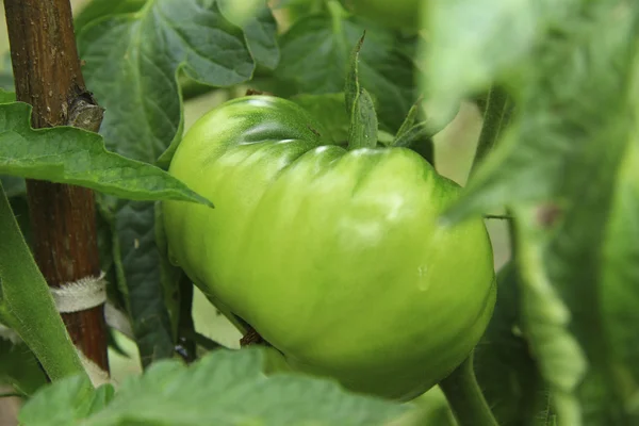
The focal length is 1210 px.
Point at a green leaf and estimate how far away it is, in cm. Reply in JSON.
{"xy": [547, 324], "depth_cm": 25.7}
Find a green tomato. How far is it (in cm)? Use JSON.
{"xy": [330, 249], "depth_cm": 31.5}
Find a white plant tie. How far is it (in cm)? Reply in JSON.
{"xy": [80, 294], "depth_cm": 38.6}
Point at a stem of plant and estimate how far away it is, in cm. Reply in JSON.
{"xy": [491, 124], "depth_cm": 36.8}
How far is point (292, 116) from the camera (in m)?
0.378
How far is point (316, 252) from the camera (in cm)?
31.6
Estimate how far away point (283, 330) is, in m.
0.325
